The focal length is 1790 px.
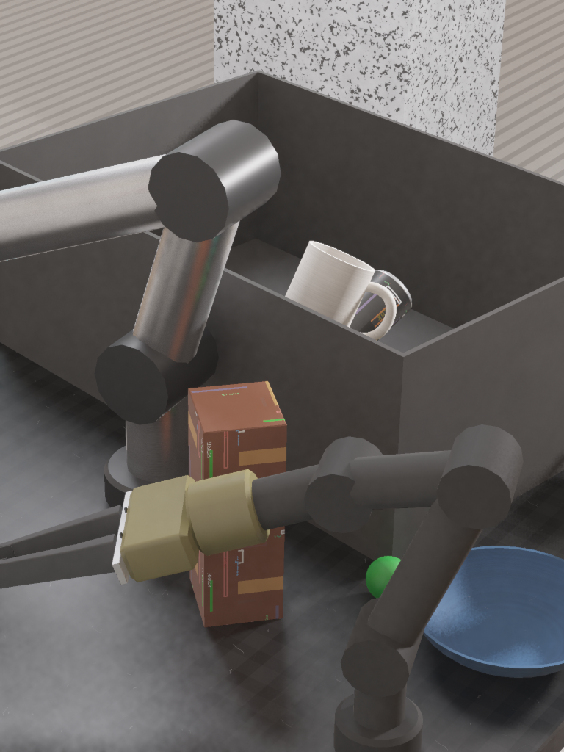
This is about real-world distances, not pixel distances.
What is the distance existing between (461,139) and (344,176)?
227.4 cm

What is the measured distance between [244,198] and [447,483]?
1.208ft

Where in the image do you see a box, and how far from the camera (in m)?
(226,447), 1.456 m

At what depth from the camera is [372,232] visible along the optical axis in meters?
2.071

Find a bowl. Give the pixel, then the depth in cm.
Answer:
(504, 613), 155.9 cm

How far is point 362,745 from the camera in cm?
136.6

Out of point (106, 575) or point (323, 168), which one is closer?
point (106, 575)

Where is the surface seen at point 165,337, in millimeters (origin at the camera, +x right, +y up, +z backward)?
(-104, 34, -1593)

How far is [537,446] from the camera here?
1720 mm

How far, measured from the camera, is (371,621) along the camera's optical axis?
1.339 m

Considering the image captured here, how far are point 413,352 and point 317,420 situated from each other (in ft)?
0.473

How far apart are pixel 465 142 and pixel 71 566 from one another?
10.070ft

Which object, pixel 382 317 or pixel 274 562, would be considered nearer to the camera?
pixel 274 562

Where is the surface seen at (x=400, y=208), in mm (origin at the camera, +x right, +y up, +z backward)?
(134, 189, -2025)

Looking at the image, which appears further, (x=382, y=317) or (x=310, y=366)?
(x=382, y=317)

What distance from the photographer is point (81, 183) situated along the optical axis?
5.047 ft

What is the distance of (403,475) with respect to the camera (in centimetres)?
129.7

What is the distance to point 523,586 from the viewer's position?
157.7cm

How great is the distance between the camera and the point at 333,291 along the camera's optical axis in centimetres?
168.6
